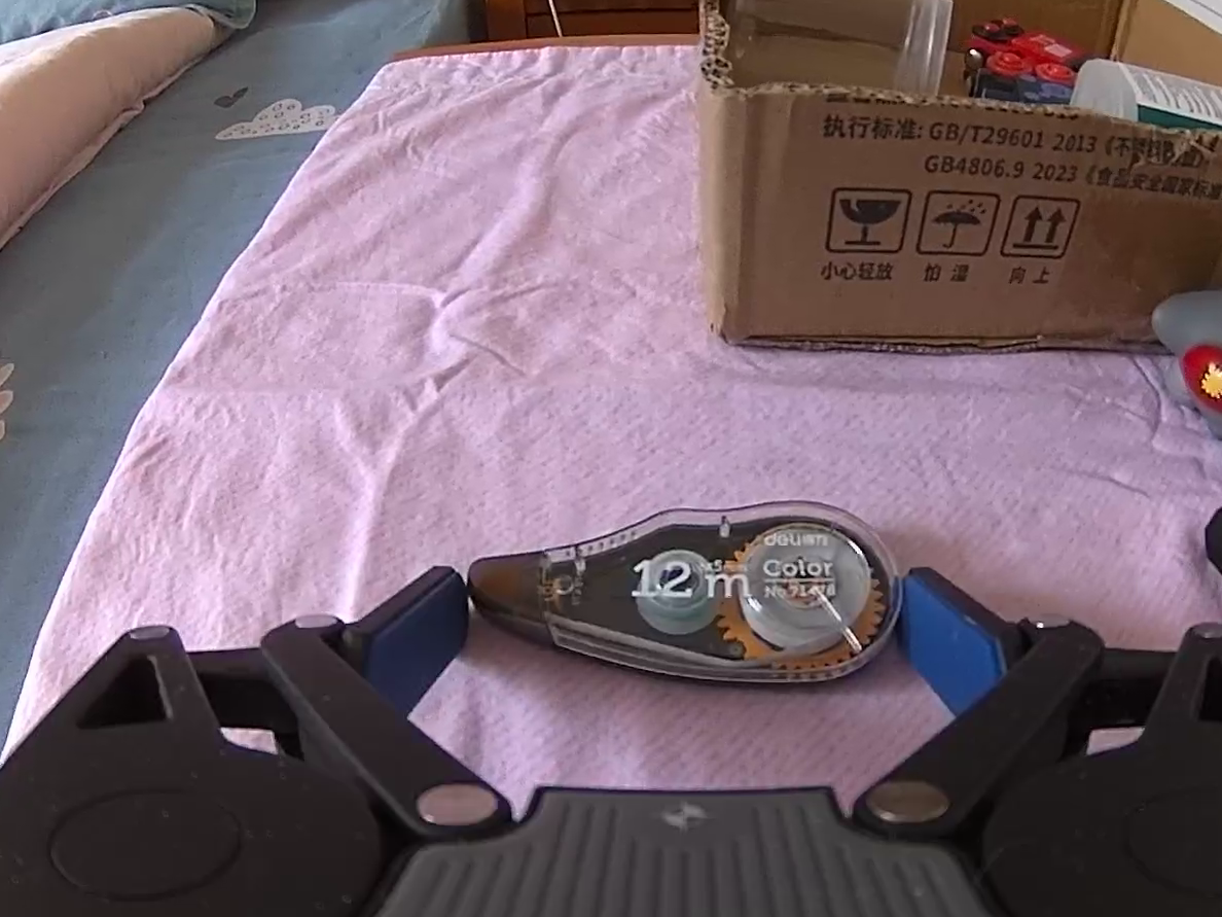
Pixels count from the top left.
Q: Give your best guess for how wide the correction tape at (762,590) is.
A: 32 millimeters
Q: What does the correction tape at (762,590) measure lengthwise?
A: 80 millimeters
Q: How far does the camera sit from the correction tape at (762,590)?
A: 135 millimeters
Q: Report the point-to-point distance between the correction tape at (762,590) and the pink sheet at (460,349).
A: 120 millimeters
